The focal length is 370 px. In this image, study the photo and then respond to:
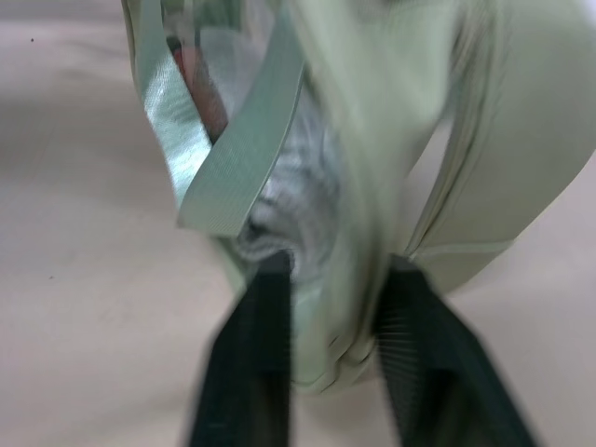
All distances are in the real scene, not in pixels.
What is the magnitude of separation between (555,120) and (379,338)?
0.065 metres

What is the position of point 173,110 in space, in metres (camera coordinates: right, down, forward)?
(-0.058, -0.055, 0.178)

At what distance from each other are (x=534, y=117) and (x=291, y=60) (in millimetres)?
57

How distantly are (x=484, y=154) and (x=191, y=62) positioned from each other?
157 millimetres

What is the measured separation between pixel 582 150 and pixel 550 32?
0.109ft

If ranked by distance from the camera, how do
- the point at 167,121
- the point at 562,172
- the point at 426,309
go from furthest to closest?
the point at 167,121, the point at 562,172, the point at 426,309

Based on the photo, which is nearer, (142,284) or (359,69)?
(359,69)

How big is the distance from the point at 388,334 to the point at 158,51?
0.173m

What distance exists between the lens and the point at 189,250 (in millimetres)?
194

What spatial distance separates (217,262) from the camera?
0.629ft

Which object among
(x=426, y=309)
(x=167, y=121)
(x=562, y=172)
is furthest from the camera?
(x=167, y=121)

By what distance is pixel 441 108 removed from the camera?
7.7 centimetres

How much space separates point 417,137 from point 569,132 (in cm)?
4.3

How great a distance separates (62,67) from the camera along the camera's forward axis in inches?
10.70

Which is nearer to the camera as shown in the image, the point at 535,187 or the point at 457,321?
the point at 457,321

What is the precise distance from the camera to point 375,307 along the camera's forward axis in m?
0.077

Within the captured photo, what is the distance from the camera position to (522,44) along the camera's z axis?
0.075 meters

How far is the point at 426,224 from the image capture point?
0.098m

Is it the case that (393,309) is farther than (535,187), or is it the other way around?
(535,187)

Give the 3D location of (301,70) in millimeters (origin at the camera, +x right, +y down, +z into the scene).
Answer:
(2, -31, 75)

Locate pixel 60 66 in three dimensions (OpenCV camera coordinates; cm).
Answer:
(-17.4, -11.8, 27.2)

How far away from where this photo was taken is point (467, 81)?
7.7 centimetres

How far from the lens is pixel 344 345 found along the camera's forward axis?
84 millimetres
